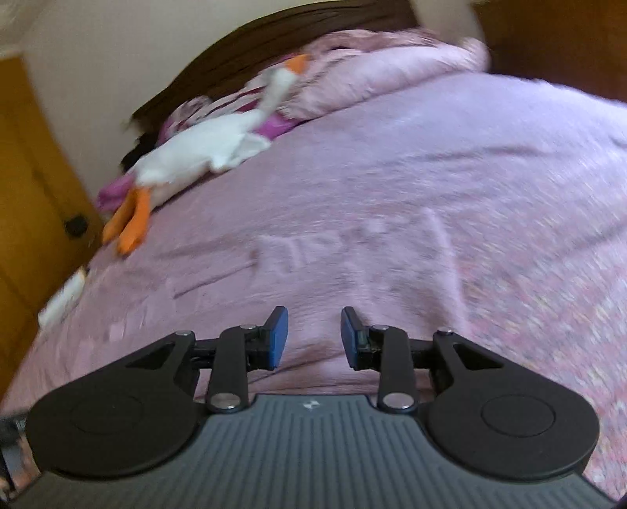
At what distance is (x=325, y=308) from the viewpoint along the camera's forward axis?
0.212m

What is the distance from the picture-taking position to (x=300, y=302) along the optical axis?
231mm

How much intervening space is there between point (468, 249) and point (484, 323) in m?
0.075

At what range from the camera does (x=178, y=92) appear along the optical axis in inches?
64.16

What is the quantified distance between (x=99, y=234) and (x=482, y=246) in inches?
109.91

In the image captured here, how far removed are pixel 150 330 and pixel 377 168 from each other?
0.379 meters

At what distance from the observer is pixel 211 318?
0.887 ft

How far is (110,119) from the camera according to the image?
1.722 meters

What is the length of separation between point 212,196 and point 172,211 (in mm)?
196

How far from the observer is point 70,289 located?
26.50 inches

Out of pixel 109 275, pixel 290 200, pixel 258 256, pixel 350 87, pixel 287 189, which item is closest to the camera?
pixel 258 256

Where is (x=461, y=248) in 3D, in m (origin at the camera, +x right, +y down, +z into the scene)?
(0.123, 0.002, 0.223)

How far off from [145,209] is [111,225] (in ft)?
0.960

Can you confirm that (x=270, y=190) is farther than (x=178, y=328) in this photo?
Yes

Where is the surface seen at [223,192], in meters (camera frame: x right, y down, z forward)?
(-0.220, -0.133, 0.689)

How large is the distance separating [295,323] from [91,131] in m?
2.571

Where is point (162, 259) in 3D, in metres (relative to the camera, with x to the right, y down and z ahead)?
(-0.277, 0.024, 0.489)

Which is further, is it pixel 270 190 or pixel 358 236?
pixel 270 190

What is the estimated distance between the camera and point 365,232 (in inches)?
10.88

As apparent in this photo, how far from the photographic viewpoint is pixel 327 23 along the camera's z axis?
1456mm

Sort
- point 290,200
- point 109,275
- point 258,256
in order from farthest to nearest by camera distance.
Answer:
point 109,275
point 290,200
point 258,256

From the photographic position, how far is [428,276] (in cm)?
19.7

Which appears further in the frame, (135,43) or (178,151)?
(135,43)
